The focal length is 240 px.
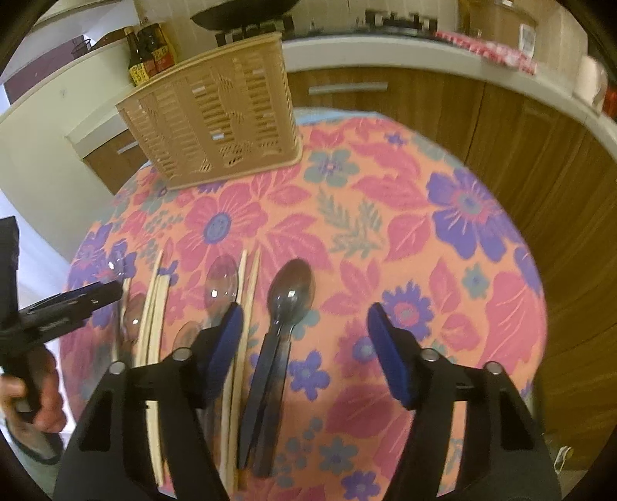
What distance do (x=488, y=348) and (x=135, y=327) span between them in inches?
11.86

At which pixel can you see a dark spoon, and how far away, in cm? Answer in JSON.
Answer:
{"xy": [289, 297], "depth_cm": 16.5}

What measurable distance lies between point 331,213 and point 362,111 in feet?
1.01

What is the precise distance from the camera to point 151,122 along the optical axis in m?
0.18

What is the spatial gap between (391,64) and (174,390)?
18.48 inches

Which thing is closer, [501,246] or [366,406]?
[366,406]

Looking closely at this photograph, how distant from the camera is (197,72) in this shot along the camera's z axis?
0.15m

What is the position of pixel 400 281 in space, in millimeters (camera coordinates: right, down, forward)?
(69, 23, 165)

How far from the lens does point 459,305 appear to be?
0.478ft

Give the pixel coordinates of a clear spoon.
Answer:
[223,281]

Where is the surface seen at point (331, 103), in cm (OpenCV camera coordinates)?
(4.4, -27.3, 37.8)

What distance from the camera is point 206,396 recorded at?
62 mm

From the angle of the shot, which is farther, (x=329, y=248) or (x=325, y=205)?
(x=325, y=205)

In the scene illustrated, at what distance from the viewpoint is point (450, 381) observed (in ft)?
0.19

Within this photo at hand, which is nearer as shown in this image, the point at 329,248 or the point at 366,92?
the point at 329,248

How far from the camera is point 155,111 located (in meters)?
0.17

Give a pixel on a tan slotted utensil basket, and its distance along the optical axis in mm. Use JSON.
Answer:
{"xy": [216, 116], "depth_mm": 192}

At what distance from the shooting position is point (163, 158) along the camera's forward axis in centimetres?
22.7

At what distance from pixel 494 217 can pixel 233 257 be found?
25.3cm

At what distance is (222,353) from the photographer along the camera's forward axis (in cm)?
8.2

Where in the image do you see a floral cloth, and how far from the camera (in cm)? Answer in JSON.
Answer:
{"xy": [386, 231], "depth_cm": 19.0}
